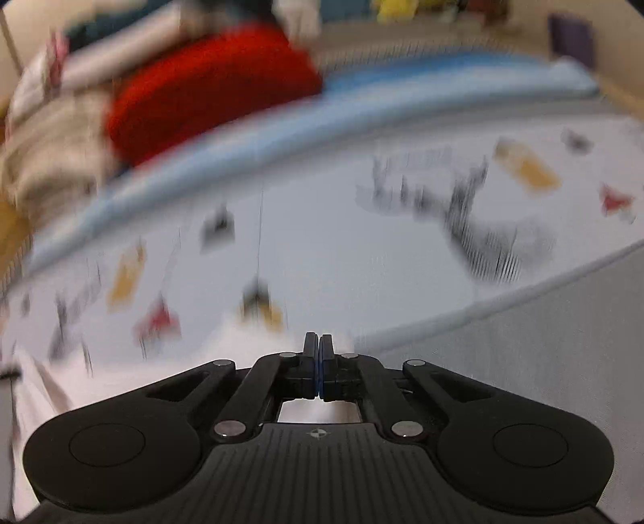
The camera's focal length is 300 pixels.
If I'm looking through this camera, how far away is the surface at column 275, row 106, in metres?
approximately 0.646 m
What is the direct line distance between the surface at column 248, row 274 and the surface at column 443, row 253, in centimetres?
approximately 21.5 cm
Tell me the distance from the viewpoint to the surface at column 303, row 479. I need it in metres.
approximately 0.043 m
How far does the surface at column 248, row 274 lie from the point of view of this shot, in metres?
approximately 0.339 m
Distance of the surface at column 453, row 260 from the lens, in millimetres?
approximately 276 mm
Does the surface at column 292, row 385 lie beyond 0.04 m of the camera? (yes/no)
yes
